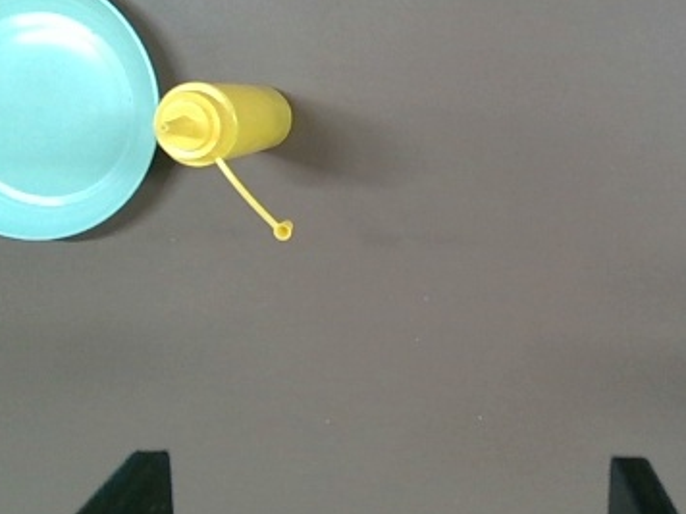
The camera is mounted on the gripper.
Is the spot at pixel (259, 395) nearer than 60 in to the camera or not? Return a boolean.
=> true
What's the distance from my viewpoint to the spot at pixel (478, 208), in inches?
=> about 21.7 in
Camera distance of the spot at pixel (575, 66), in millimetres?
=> about 515 mm
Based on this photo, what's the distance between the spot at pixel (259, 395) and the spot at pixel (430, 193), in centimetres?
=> about 21.4 cm
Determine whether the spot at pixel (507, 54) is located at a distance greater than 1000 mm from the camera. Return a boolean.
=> false
